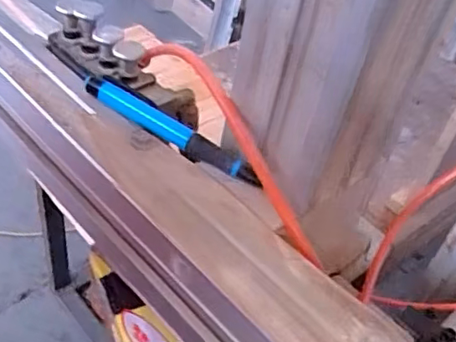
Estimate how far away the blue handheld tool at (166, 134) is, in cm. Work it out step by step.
Edges: (85, 81), (261, 185)
True span across the view ≈ 11.4 cm
Span in the image = √((261 − 85)² + (185 − 81)²) = 204 px
Focal length ≈ 560 px
Distance = focal length × true span / span in the image = 560 × 11.4 / 204 = 31.3 cm
